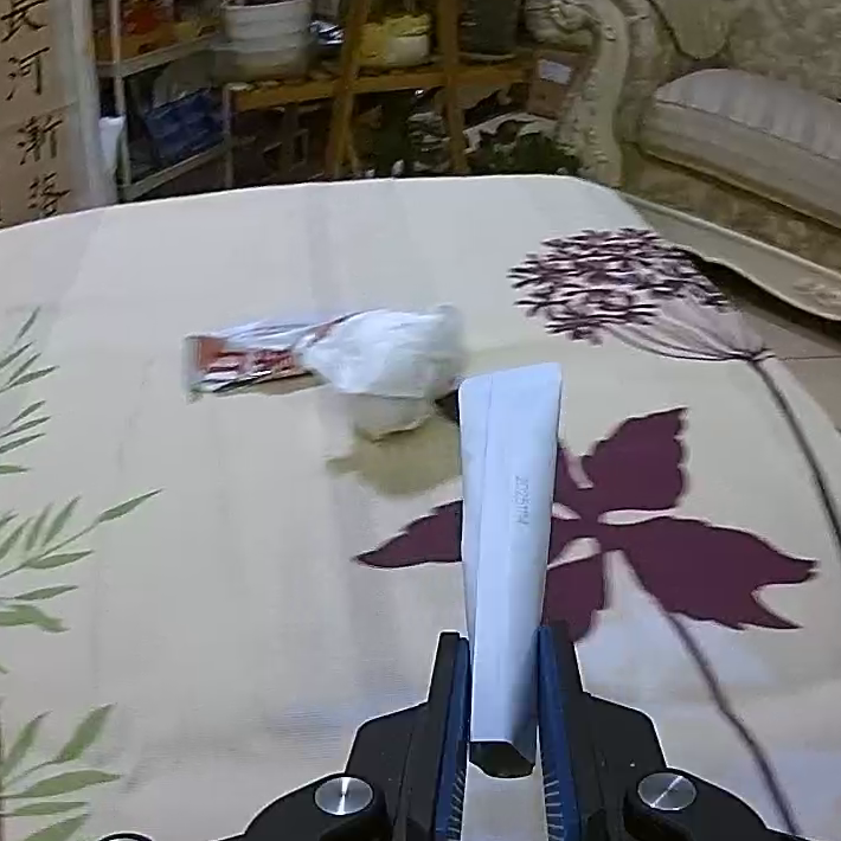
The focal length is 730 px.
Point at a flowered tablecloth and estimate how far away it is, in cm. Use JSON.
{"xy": [45, 530], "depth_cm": 19.9}
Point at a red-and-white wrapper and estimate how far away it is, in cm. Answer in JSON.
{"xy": [244, 361], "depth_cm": 25.2}
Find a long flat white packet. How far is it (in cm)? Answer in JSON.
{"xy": [512, 545], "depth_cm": 12.9}
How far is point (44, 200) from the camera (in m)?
0.838
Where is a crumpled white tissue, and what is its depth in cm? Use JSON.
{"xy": [393, 361], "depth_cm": 22.5}
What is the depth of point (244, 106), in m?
1.002
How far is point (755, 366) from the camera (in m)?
0.297
